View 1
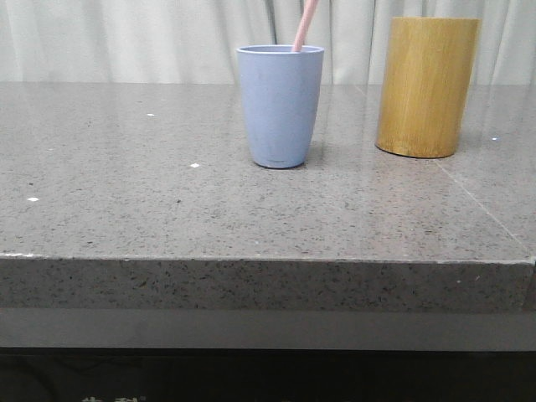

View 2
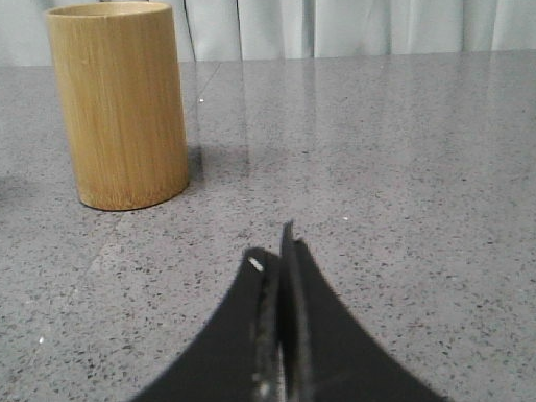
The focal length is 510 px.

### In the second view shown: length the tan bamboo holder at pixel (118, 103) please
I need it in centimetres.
About 15.2cm.

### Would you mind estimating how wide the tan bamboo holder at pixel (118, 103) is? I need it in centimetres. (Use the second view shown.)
About 7.7cm.

